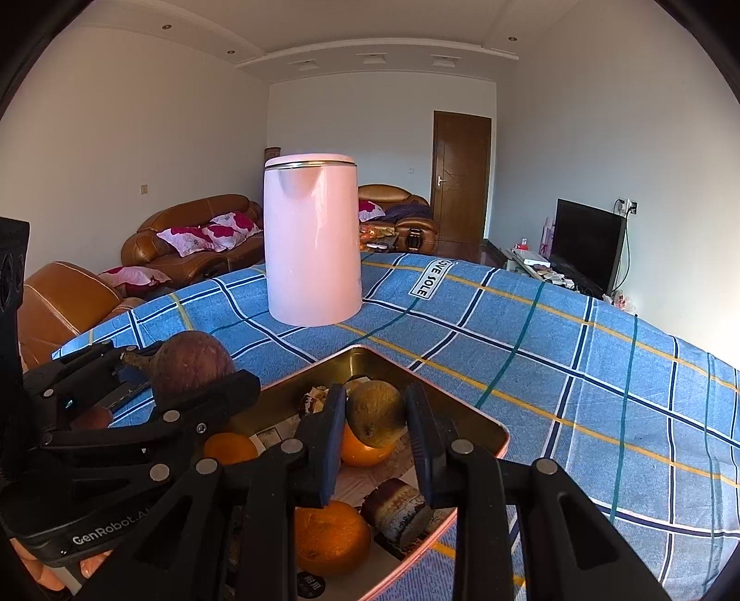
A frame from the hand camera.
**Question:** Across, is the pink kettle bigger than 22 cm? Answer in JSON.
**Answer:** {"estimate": false}

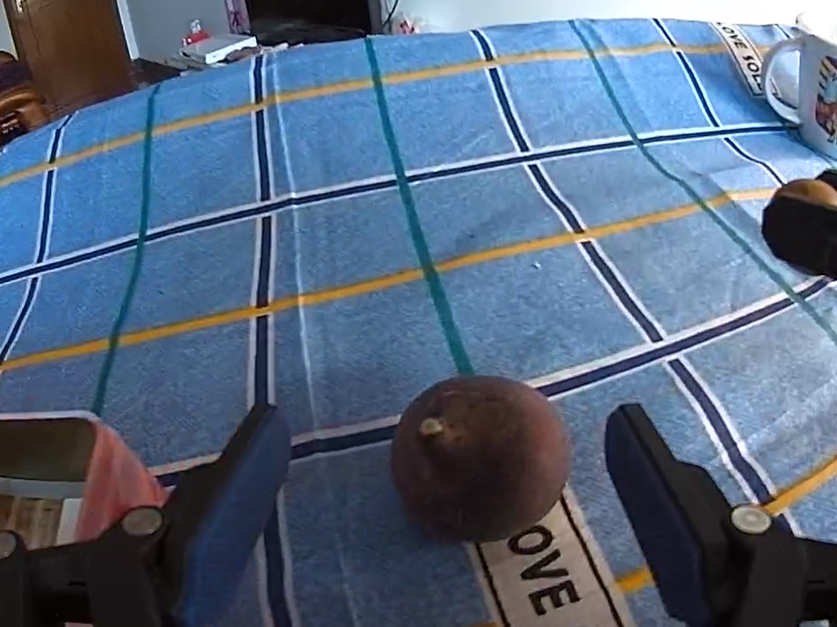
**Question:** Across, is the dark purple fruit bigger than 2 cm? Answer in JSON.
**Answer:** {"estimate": true}

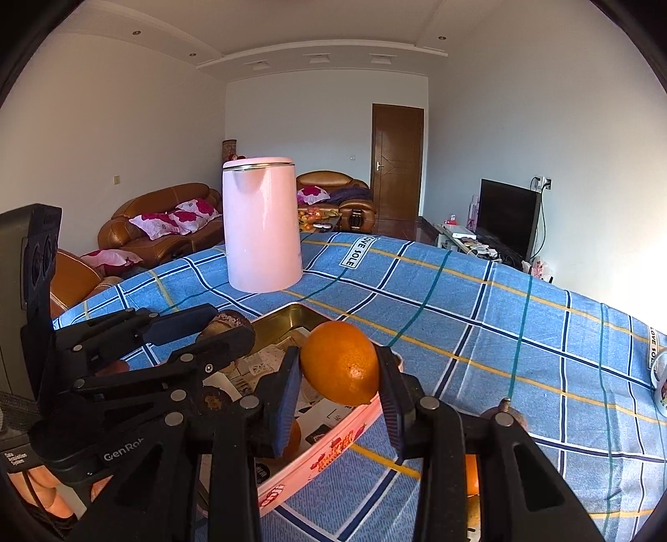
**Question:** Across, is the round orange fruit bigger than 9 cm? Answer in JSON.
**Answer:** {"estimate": false}

